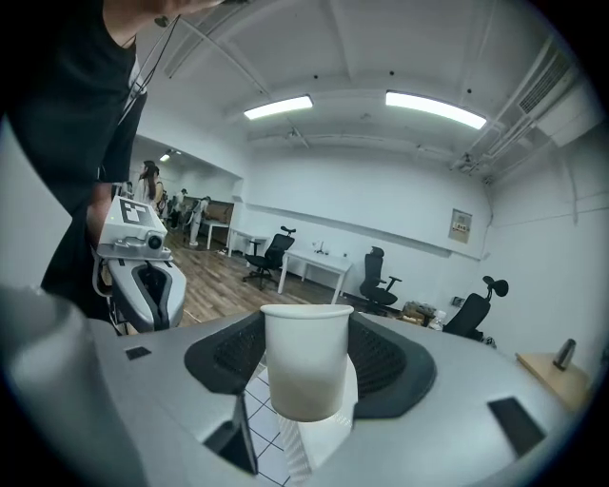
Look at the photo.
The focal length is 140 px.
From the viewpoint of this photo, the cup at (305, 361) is 6 centimeters away.
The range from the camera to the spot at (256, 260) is 247 centimeters.
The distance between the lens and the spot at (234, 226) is 391 centimeters.
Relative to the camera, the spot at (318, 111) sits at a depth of 206 centimeters.
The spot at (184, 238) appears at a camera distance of 379 centimeters.
